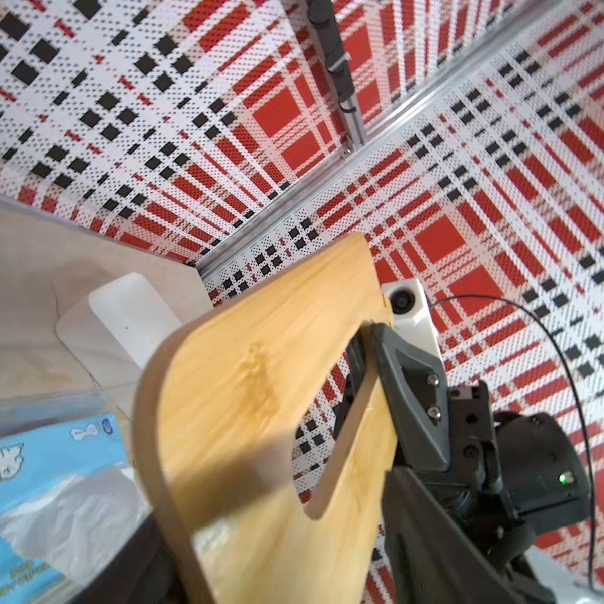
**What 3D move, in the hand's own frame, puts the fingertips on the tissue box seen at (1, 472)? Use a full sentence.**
The TCP reaches the tissue box seen at (1, 472) after a tool-frame translation of 20.1 centimetres left, 11.7 centimetres down and 9.5 centimetres forward.

